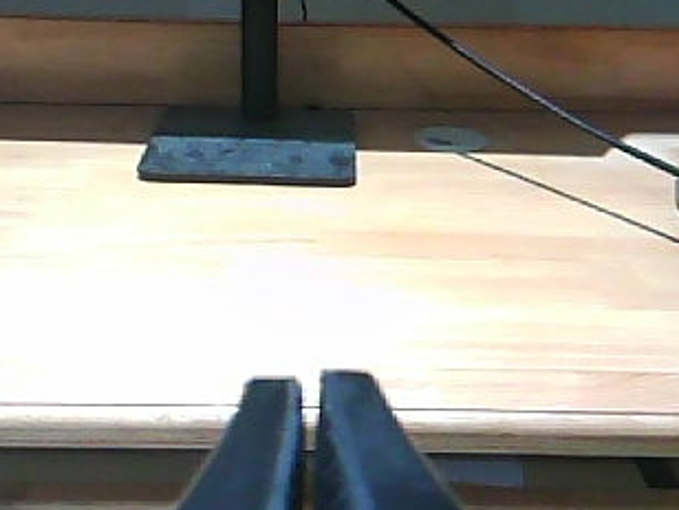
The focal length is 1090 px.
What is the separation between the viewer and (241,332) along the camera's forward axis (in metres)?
0.655

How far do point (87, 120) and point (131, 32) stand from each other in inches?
3.69

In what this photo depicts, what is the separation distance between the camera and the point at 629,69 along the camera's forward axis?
1063mm

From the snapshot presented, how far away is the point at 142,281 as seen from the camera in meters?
0.709

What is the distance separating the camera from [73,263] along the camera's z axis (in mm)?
726

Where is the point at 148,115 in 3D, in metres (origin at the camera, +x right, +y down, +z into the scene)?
(-0.177, -0.130, 1.008)

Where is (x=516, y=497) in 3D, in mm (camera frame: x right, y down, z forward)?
(102, 139, 643)

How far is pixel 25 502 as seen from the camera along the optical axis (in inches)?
23.61

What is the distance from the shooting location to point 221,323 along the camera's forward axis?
0.664 meters

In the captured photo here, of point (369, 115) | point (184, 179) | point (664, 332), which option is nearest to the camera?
point (664, 332)

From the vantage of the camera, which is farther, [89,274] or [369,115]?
[369,115]

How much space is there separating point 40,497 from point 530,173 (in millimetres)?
502

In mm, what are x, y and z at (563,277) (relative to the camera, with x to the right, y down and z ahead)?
(154, 15, 754)

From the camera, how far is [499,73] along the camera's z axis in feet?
3.351

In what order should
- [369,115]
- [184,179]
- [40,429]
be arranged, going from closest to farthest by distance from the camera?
[40,429] < [184,179] < [369,115]

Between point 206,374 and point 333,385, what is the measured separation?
50.2cm

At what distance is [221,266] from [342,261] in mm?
84

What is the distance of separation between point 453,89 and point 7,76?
16.72 inches

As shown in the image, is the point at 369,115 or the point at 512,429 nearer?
the point at 512,429

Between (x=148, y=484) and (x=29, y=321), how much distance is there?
12.3 cm

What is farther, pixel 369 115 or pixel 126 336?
pixel 369 115

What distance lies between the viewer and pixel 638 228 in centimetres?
83.9

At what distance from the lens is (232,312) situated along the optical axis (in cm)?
67.7
